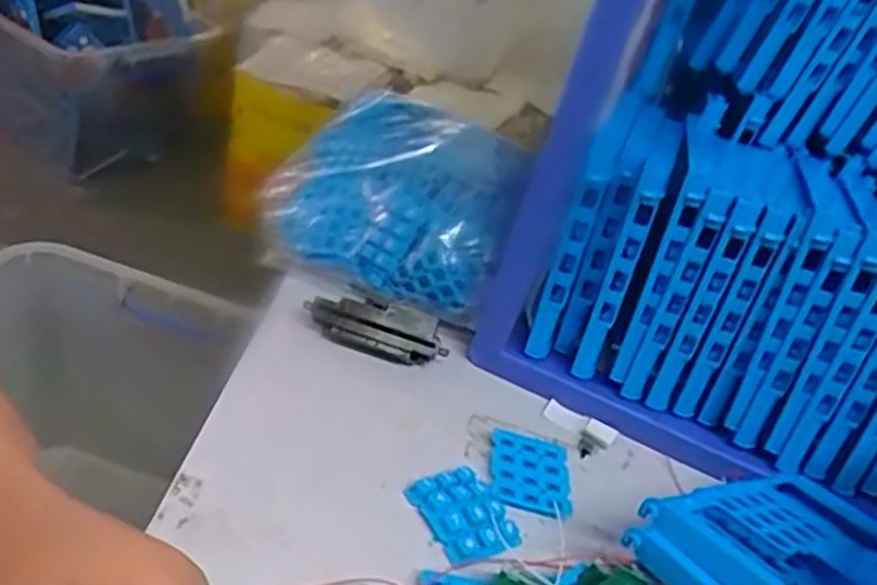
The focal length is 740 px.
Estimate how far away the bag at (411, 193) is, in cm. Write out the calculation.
Edges: (265, 182), (494, 266)
Physical size ≈ 20.7 cm
Size in pixels = √((494 - 265)² + (266 - 182)²) = 244 px
Distance from the camera = focal length × physical size / size in pixels = 740 × 20.7 / 244 = 62.8 cm
